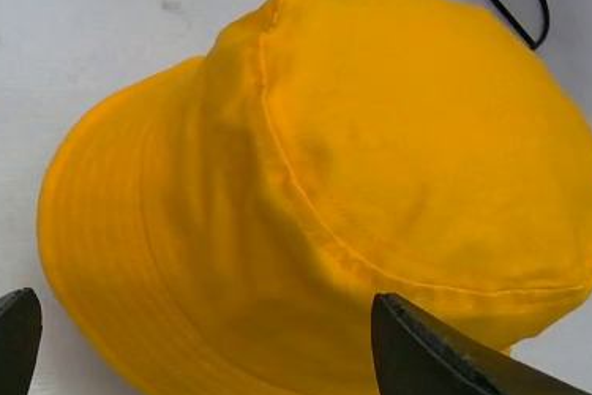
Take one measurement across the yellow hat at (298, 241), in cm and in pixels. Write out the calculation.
True size ≈ 19.9 cm
Endpoints: (143, 391), (513, 37)
Apparent size = √((513 - 143)² + (391 - 37)²) = 512 px
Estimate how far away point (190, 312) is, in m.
0.238
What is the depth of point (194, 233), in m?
0.222
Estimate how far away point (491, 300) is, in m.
0.186
